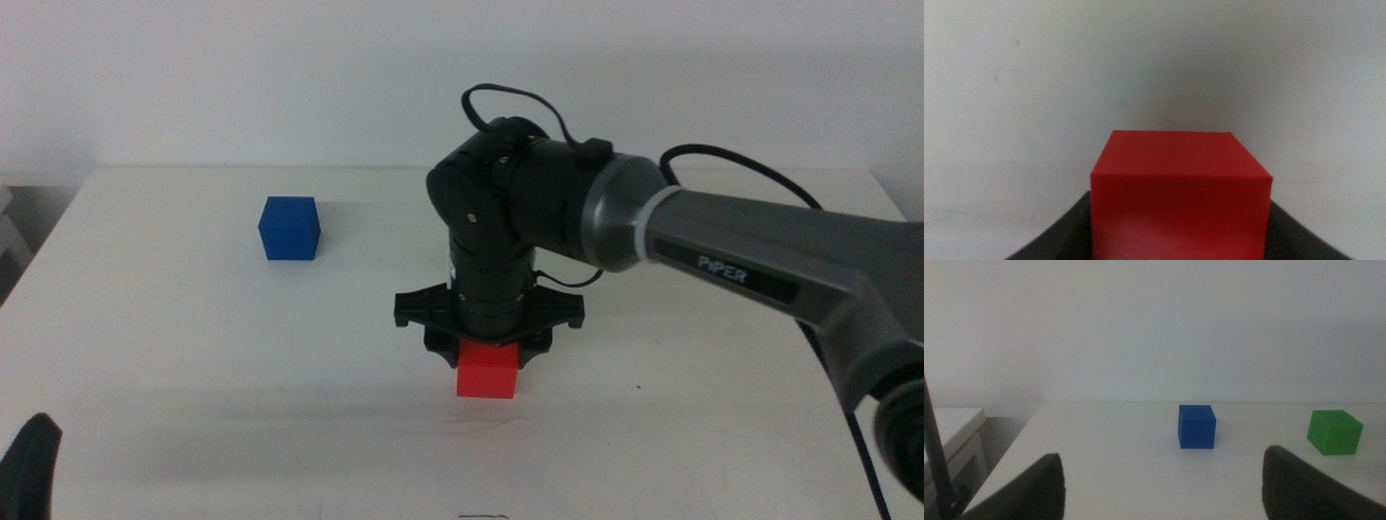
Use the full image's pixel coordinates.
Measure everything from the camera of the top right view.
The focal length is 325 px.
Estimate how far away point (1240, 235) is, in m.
0.09
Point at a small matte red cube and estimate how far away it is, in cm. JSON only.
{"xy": [1178, 195], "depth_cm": 9.1}
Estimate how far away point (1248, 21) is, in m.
0.15
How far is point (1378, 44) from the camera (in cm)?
15.6
